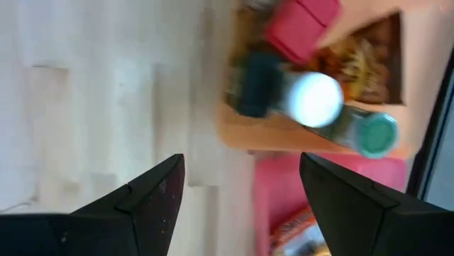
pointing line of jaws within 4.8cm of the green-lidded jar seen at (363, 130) No
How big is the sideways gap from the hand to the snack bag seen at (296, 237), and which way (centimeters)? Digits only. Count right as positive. 8.4
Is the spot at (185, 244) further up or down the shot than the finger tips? Down
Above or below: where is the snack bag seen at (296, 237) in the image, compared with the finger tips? Below
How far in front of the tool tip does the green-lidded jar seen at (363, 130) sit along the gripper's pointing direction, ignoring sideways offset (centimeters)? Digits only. 9.8
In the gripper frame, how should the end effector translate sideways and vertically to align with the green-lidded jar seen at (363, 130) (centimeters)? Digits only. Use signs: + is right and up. (11.4, -2.1)
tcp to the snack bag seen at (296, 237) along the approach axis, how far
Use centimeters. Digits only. 14.0
